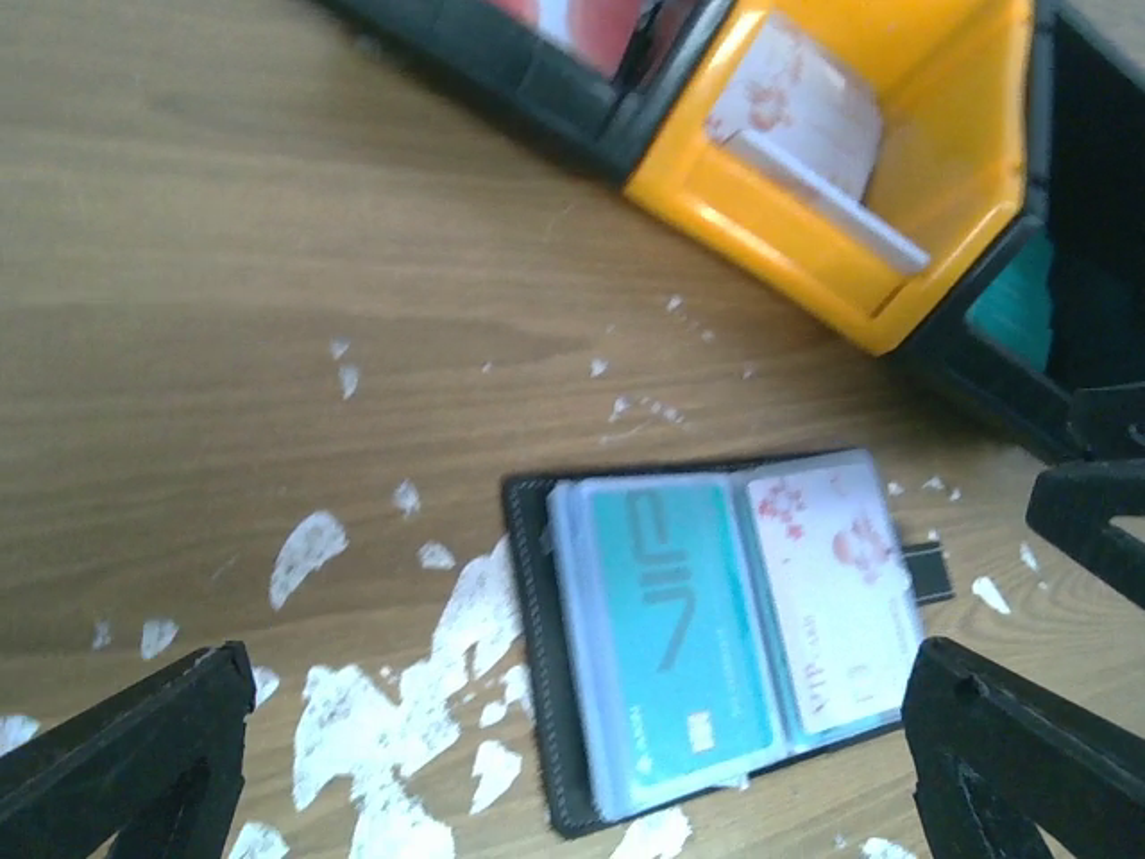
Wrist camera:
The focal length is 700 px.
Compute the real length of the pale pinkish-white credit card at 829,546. 3.3 inches
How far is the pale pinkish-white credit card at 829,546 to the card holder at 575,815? 4.9 inches
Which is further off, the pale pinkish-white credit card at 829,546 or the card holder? the pale pinkish-white credit card
